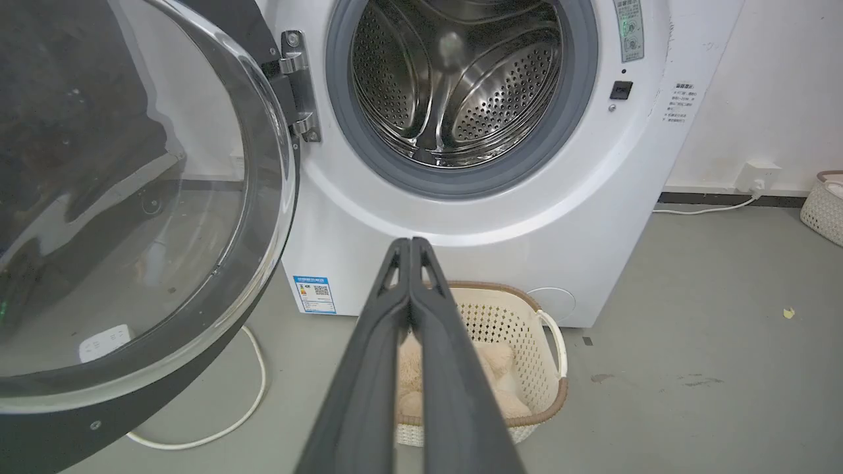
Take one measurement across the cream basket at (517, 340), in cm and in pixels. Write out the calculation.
Real span: about 23.0 cm
Endpoints: (494, 284), (550, 418)
Apparent span = sqrt((550 - 494)^2 + (418 - 284)^2) = 145 px
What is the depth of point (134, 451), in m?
0.503
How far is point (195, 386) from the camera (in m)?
0.591
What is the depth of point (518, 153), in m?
0.467
